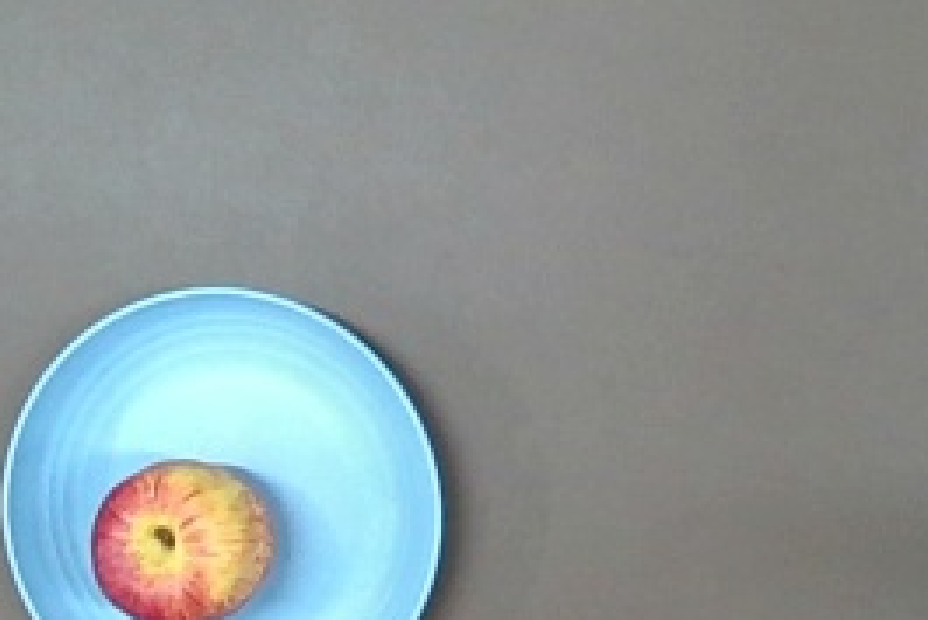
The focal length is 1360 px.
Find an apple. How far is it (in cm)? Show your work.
Pixel: (180, 530)
Edges: (92, 544), (274, 544)
Apparent span = 274 - 92 = 182 px
Real span ≈ 7.5 cm
Depth = focal length * real span / apparent span = 1360 * 7.5 / 182 = 56.0 cm
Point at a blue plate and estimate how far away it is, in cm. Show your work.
Pixel: (243, 380)
Edges: (5, 509), (439, 509)
Apparent span = 439 - 5 = 434 px
Real span ≈ 19.6 cm
Depth = focal length * real span / apparent span = 1360 * 19.6 / 434 = 61.4 cm
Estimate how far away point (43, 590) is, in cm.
61.1
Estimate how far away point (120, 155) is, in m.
0.612
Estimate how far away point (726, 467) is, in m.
0.603
